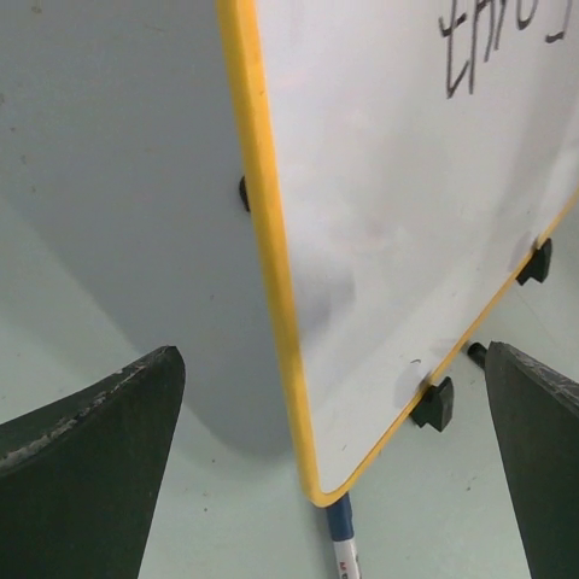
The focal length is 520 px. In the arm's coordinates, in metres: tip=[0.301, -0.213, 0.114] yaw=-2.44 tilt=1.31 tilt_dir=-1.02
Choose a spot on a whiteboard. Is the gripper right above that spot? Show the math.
Whiteboard: pixel (422, 105)
Where the gripper would land: (305, 370)
Gap right in the image ≈ 0.016 m
Gap up in the image ≈ 0.077 m
Image right, in the arm's axes = (cos(yaw), sin(yaw)) = (cos(-2.44), sin(-2.44)) = (-0.764, -0.645)
Image up, in the arm's axes = (-sin(yaw), cos(yaw)) = (0.645, -0.764)
Move = gap right * image right + gap up * image up = 0.016 * (-0.764, -0.645) + 0.077 * (0.645, -0.764) = (0.037, -0.069) m
Goal = tip + move = (0.301, -0.213) + (0.037, -0.069) = (0.338, -0.282) m
Length of the move = sqrt(0.037^2 + (-0.069)^2) = 0.078 m
Lined up (within 0.02 m)? 0.078 >= 0.02, so no
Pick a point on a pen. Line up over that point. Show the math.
Pen: pixel (340, 512)
Where the gripper would land: (305, 370)
Gap right in the image ≈ 0.060 m
Gap up in the image ≈ -0.042 m
Image right, in the arm's axes = (cos(yaw), sin(yaw)) = (cos(-2.44), sin(-2.44)) = (-0.764, -0.645)
Image up, in the arm's axes = (-sin(yaw), cos(yaw)) = (0.645, -0.764)
Move = gap right * image right + gap up * image up = 0.060 * (-0.764, -0.645) + (-0.042) * (0.645, -0.764) = (-0.073, -0.007) m
Goal = tip + move = (0.301, -0.213) + (-0.073, -0.007) = (0.228, -0.220) m
Length of the move = sqrt((-0.073)^2 + (-0.007)^2) = 0.073 m
Lined up before moving (within 0.02 m)? 0.073 >= 0.02, so no
